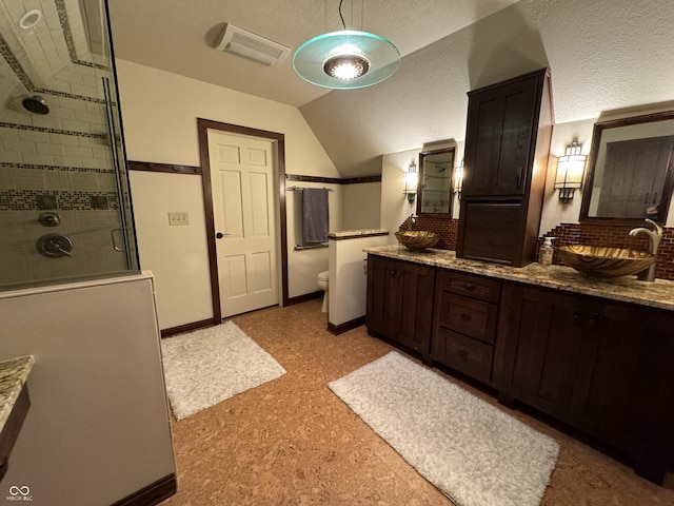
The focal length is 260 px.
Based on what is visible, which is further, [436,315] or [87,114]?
[436,315]

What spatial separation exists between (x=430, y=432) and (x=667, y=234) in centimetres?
184

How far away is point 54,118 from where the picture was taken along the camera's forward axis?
124cm

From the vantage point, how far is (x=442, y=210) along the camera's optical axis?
264cm

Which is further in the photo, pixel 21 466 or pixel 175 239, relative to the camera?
pixel 175 239

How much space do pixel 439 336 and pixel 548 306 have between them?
76cm

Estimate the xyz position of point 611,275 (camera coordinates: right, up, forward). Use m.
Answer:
(1.49, -0.12, 1.42)

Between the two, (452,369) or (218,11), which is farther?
(452,369)

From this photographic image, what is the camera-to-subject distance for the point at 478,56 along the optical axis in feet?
5.75

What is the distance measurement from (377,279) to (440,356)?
0.81 m

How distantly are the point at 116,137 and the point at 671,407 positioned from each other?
2.79m

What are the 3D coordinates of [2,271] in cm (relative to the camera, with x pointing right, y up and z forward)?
(-119, -7, 94)

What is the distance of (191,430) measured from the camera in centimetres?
158

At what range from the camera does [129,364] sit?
1.10m

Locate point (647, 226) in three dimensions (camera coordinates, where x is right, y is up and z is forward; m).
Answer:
(1.92, 0.17, 1.63)

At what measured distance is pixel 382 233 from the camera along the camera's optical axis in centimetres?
298

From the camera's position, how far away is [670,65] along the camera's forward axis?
1.39 metres

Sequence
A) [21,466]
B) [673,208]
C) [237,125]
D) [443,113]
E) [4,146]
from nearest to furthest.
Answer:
[21,466] < [4,146] < [673,208] < [443,113] < [237,125]

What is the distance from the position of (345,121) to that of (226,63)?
125 cm

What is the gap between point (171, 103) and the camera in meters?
2.37

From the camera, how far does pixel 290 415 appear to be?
5.50 feet

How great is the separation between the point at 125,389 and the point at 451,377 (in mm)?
2034

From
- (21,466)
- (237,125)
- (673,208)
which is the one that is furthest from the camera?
(237,125)
